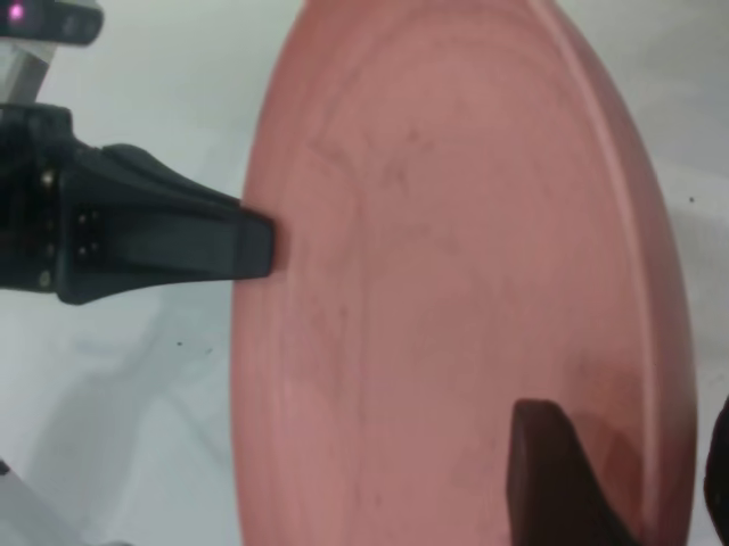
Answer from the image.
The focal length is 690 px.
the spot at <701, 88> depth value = 31.9 centimetres.
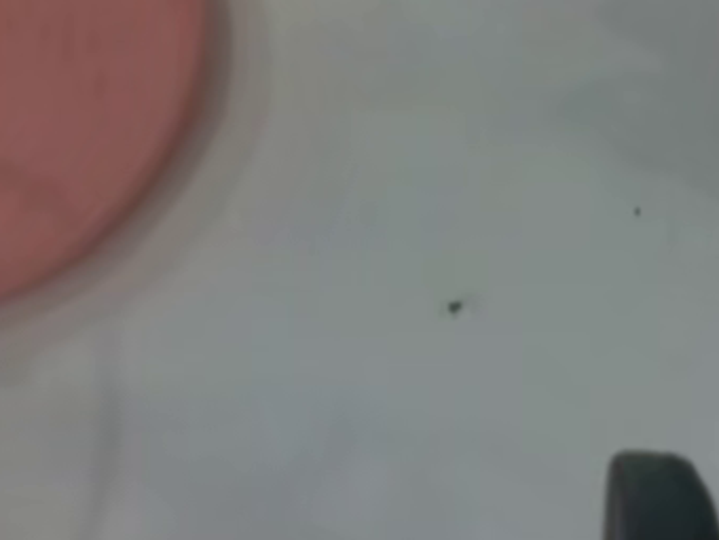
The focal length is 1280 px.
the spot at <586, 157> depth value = 42.1 centimetres.
